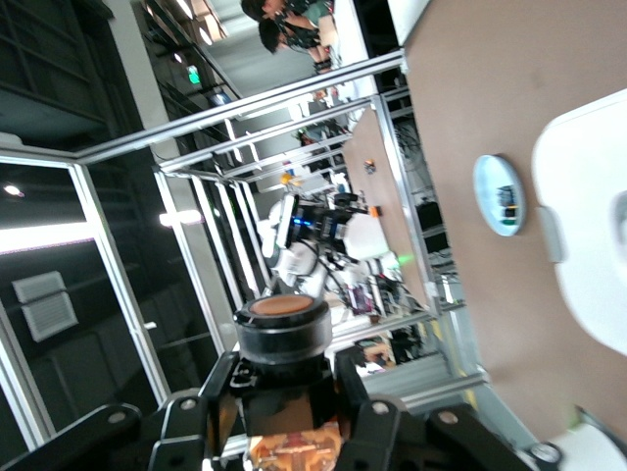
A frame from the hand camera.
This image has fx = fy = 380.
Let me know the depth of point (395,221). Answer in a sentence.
Point (395,221) sits about 2335 mm away.
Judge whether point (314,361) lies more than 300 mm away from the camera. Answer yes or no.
No.
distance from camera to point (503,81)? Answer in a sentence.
The depth is 709 mm.
